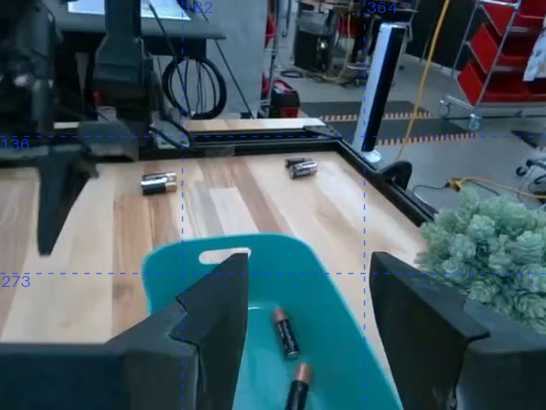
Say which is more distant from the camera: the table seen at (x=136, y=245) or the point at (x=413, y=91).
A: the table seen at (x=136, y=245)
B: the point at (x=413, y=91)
B: the point at (x=413, y=91)
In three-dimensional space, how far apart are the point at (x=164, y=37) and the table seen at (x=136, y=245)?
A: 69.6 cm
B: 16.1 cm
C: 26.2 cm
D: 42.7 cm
A: 69.6 cm
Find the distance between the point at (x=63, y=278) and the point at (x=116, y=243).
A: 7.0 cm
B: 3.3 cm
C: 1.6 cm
A: 7.0 cm
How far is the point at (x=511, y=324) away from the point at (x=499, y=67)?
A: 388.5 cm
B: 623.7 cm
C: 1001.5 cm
A: 388.5 cm
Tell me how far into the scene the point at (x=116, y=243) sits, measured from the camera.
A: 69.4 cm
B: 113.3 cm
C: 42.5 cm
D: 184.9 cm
C: 42.5 cm
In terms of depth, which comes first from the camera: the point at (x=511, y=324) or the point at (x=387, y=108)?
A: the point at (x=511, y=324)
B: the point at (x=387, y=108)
A: the point at (x=511, y=324)
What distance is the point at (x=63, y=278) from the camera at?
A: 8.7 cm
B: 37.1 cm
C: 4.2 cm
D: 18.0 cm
B: 37.1 cm
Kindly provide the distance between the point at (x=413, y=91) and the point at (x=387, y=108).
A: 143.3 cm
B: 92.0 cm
B: 92.0 cm
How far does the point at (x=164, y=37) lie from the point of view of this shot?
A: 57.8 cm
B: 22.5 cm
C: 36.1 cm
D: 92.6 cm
D: 92.6 cm
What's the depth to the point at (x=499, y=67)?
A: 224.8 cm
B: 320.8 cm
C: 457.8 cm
B: 320.8 cm
